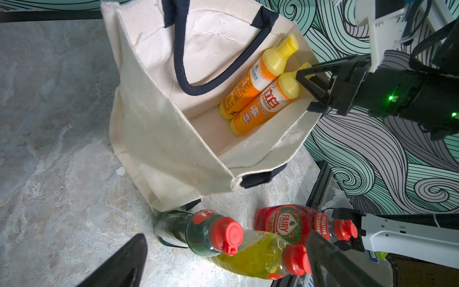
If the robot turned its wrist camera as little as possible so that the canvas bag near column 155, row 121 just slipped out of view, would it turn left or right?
right
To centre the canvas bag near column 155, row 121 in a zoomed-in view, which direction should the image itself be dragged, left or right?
right
